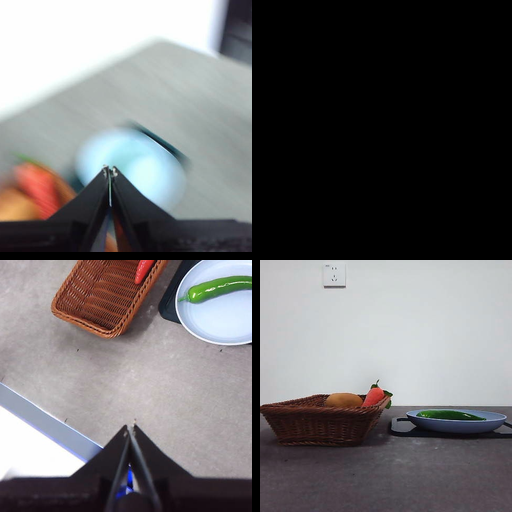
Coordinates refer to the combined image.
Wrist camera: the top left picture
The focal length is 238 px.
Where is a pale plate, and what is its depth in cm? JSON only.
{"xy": [148, 168], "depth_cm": 55.1}
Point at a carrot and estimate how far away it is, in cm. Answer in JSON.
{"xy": [36, 183], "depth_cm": 45.4}
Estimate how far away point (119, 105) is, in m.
0.733
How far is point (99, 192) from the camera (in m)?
0.099
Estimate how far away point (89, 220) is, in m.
0.078
